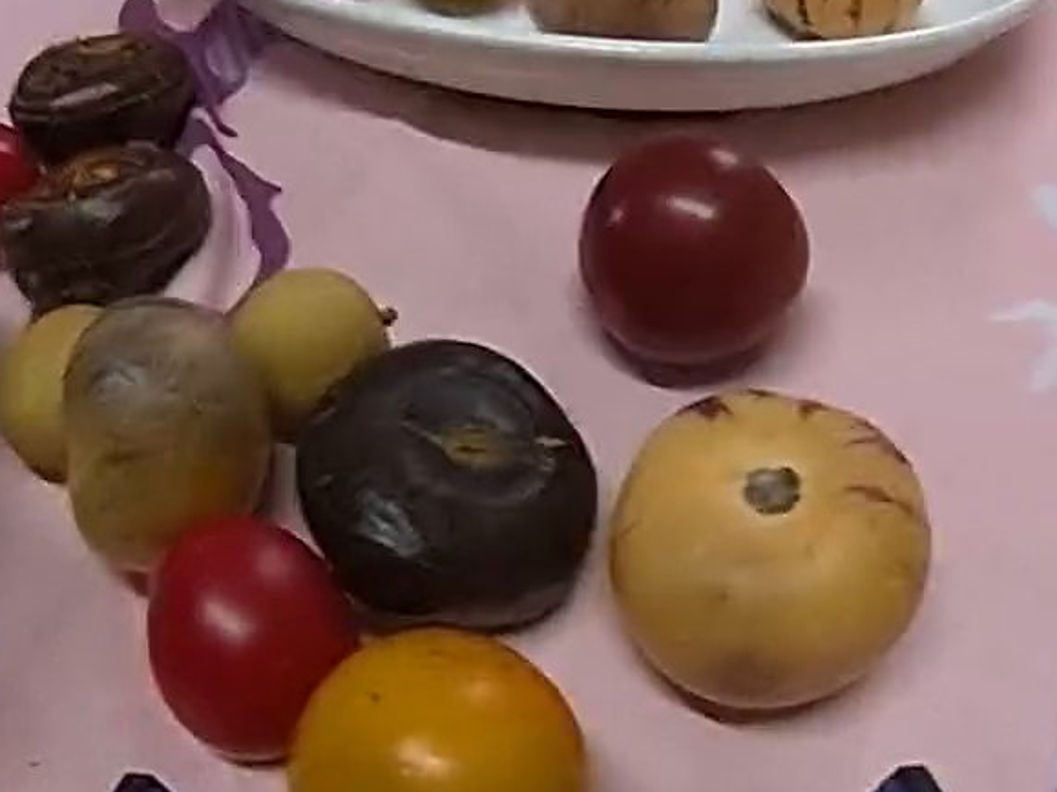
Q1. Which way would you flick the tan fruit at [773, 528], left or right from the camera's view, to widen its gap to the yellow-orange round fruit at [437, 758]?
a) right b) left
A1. a)

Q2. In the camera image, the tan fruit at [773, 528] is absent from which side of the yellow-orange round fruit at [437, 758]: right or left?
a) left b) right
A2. a)

